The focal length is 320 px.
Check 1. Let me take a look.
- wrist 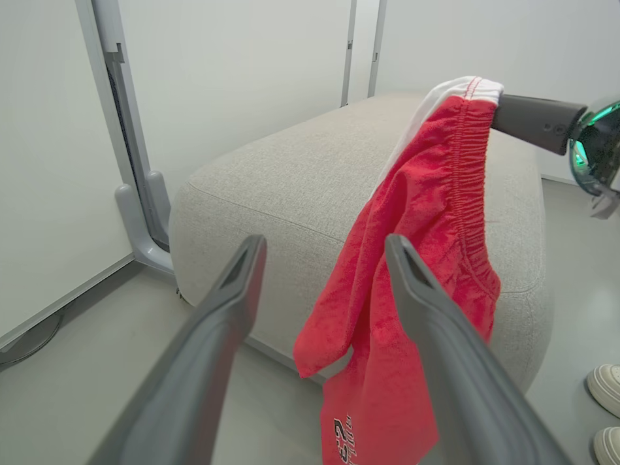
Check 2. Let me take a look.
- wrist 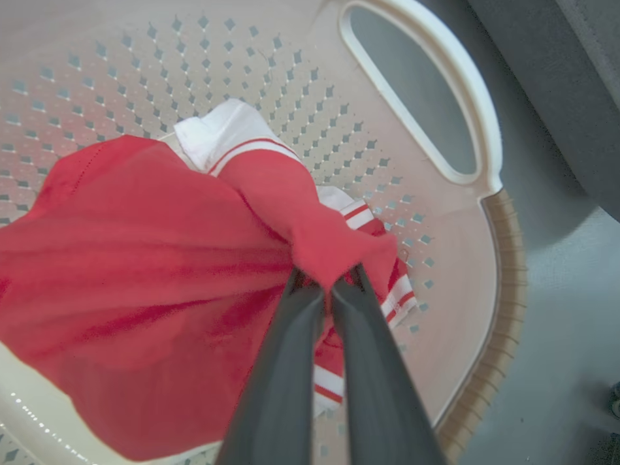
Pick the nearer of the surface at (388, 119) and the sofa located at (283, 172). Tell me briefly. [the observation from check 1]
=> Closer: the sofa located at (283, 172)
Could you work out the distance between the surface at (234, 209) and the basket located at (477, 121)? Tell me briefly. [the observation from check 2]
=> Estimated: 10.9 cm.
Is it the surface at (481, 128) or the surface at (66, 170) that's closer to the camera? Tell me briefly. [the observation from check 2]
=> The closer one is the surface at (481, 128).
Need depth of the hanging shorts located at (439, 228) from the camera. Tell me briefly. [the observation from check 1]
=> Roughly 16.8 cm.
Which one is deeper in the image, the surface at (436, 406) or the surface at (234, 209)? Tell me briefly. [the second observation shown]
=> My answer is the surface at (234, 209).
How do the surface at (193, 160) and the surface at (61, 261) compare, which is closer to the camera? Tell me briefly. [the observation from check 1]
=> the surface at (61, 261)
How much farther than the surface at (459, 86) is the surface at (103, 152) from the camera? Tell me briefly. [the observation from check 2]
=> Around 10.1 cm deeper.
